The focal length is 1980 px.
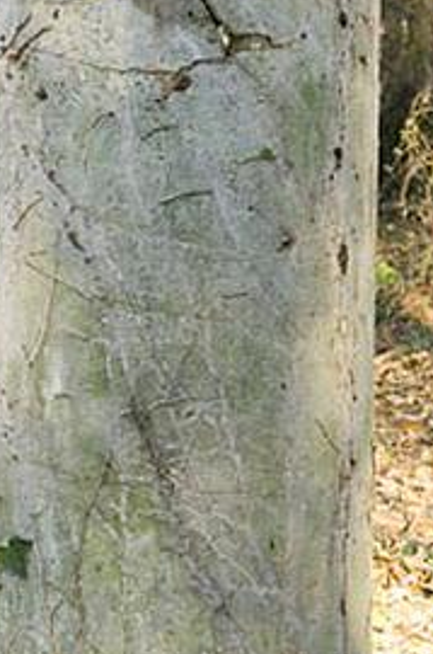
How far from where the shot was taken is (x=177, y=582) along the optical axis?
2.92m

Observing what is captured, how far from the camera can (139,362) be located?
2.91m

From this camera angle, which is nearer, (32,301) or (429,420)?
(32,301)

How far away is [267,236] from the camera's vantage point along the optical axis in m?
2.94

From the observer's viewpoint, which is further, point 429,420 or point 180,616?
point 429,420

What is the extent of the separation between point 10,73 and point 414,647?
2.45 metres

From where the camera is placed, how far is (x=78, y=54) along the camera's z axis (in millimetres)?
2907

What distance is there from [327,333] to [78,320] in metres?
0.39

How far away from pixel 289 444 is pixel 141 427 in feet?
0.76

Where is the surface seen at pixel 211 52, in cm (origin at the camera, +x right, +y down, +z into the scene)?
(-1, -40, 289)

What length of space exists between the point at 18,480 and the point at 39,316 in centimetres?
25

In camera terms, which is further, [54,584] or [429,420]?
[429,420]

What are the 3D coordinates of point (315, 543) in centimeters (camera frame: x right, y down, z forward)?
(15, 33, 302)

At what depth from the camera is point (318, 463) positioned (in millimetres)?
3023

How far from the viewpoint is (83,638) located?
2949 millimetres

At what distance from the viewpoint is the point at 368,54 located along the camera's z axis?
311 cm

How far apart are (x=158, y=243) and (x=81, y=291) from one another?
137 millimetres

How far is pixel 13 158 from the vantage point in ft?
9.76

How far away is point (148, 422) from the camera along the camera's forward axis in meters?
2.91

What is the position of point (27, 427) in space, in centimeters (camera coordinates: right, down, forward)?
(-28, 15, 297)

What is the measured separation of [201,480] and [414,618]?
95.2 inches
